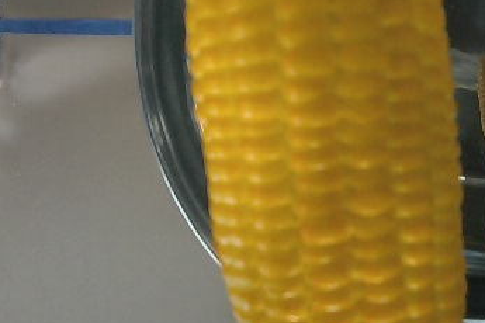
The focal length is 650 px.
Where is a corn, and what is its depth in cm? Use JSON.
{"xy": [321, 61], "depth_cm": 10.2}
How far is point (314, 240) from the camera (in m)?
0.10
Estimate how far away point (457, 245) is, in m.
0.12
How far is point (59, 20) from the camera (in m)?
0.45
